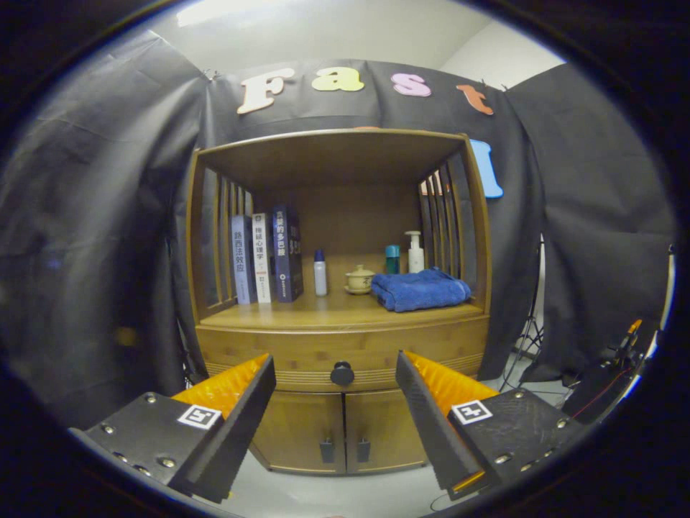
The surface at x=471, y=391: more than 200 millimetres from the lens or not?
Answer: No
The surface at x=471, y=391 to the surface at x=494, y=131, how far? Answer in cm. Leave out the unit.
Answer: 124.1
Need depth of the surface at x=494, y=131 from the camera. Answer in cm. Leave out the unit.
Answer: 78.8
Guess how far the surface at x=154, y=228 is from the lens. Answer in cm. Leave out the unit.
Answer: 59.6
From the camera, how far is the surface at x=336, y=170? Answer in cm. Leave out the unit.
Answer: 57.5
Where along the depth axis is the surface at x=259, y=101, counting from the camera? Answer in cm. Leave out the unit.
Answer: 74.0
